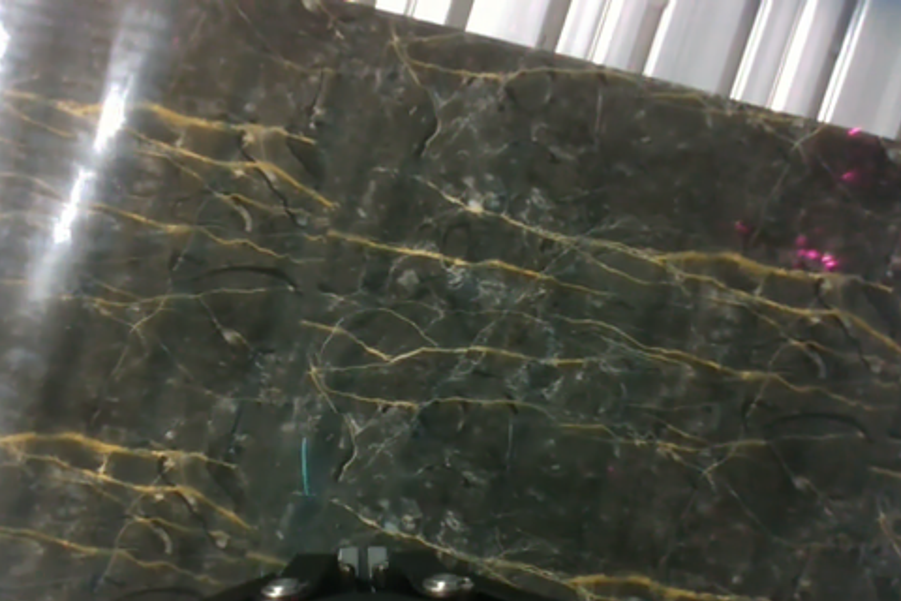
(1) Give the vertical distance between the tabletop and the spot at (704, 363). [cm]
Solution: It's 0.0 centimeters up.
